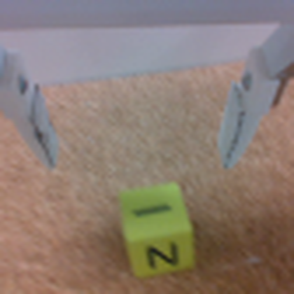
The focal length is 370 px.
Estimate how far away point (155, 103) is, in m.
0.324
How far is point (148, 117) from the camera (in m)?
0.311
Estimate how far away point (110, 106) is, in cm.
32.5
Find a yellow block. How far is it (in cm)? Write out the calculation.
Location: (159, 229)
Endpoints: (150, 190), (163, 269)
Size in pixels = √((163 - 150)² + (269 - 190)²) = 80 px
Real size ≈ 4.4 cm
Depth = focal length × real size / size in pixels = 370 × 4.4 / 80 = 20.4 cm
